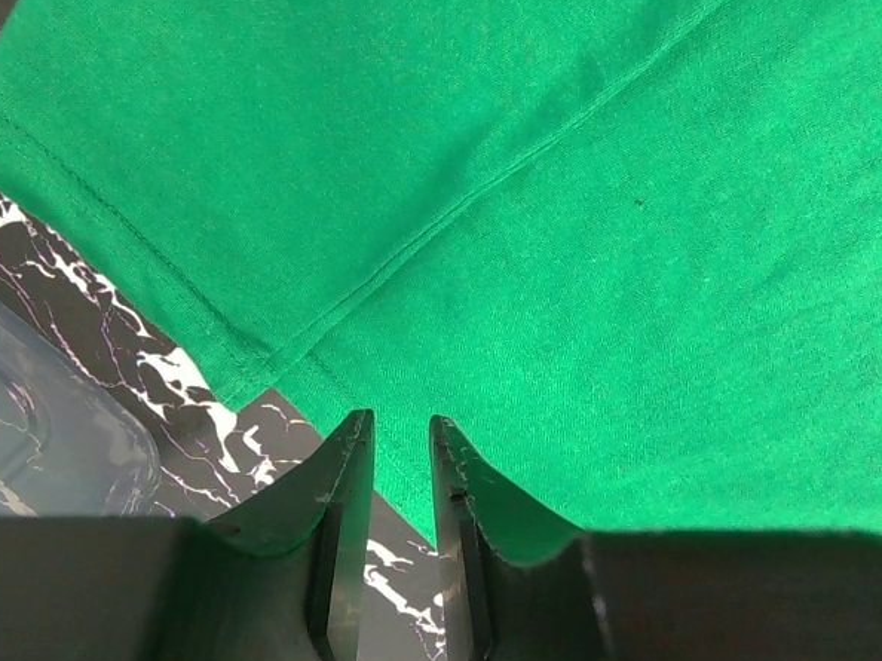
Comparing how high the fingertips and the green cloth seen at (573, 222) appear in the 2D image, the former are lower.
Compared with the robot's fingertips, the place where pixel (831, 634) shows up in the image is lower.
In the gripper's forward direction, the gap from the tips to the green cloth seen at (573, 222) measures 48 millimeters.
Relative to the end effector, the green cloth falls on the right.
